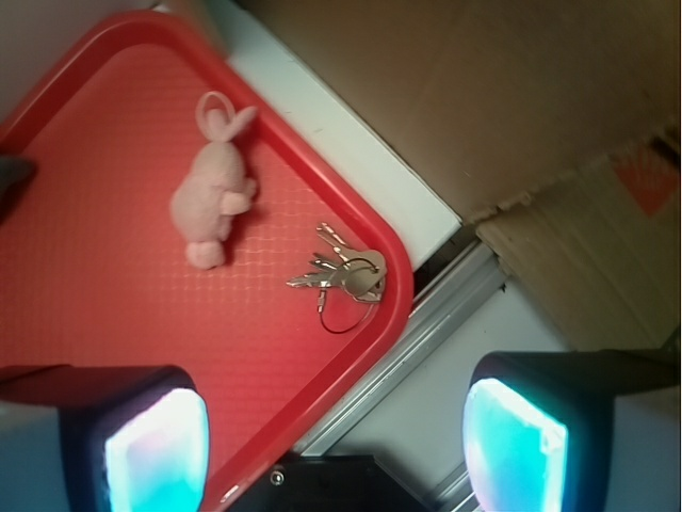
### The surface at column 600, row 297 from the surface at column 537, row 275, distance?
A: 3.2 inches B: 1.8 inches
B

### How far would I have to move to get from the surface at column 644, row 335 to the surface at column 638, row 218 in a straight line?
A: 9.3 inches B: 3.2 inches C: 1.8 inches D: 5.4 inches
B

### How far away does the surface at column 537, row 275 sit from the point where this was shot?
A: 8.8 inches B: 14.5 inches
A

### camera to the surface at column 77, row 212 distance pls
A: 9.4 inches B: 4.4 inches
A

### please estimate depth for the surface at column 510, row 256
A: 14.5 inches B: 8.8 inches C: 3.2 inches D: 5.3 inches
B

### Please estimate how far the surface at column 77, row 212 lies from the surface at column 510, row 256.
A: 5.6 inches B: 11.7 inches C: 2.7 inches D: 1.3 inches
B

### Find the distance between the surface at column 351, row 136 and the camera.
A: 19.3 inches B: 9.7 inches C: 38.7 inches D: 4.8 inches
B

